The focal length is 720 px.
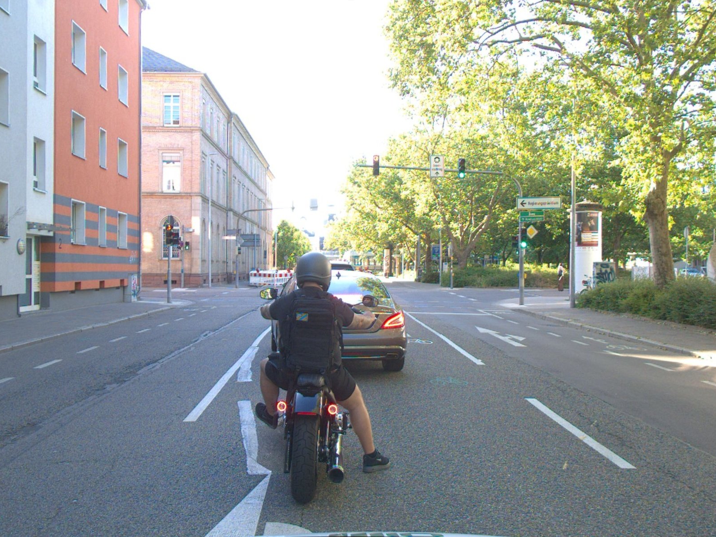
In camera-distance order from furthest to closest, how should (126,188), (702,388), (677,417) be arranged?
(126,188) > (702,388) > (677,417)

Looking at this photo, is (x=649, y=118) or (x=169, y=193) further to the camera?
(x=169, y=193)

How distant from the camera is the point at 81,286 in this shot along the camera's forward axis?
78.6ft

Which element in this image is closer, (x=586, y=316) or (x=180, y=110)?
(x=586, y=316)

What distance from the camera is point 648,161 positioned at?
19.0 metres

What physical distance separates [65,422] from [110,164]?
21.3 meters

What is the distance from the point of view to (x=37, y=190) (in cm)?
2037

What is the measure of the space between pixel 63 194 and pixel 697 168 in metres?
19.2

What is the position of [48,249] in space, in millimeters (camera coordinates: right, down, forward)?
(-9380, -552, 21747)

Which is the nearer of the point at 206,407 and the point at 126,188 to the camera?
the point at 206,407

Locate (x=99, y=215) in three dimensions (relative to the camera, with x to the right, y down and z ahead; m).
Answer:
(-9.26, -1.79, 25.72)

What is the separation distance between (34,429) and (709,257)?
54.9ft

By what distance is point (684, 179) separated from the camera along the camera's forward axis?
26939mm

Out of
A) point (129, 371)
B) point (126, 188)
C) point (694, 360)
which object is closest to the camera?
point (129, 371)

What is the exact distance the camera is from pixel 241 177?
2651 inches

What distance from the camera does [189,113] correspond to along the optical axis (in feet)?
157

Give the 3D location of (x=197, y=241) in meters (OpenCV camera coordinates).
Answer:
(-10.69, -1.68, 47.96)

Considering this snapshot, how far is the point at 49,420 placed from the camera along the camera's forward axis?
742 cm

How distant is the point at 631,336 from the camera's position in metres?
17.0

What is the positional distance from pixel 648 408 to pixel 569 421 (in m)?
1.46

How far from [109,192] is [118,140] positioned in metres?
2.43

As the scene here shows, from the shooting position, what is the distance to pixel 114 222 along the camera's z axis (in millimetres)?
27574

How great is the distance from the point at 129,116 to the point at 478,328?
18.0 m
